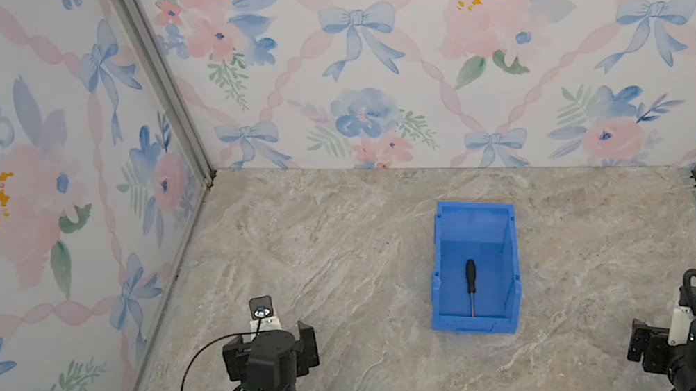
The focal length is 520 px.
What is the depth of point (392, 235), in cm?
111.5
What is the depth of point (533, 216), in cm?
114.9
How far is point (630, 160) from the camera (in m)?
1.239
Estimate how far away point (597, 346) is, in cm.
95.4
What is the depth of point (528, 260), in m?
1.075
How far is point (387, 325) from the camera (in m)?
0.980
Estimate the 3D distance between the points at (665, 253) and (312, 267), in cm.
73.1
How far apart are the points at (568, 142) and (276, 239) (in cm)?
69.3
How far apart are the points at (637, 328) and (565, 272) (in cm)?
25.9
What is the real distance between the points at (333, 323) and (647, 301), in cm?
61.0
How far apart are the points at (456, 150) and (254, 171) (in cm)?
48.0
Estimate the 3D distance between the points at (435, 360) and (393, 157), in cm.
50.9
